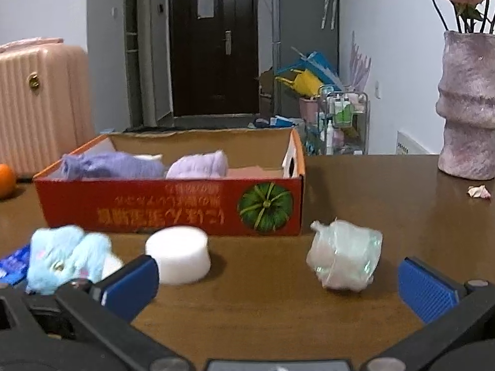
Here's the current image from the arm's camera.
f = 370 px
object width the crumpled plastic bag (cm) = 6.0
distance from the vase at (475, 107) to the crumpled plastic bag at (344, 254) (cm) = 38.2
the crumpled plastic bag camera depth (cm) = 29.0
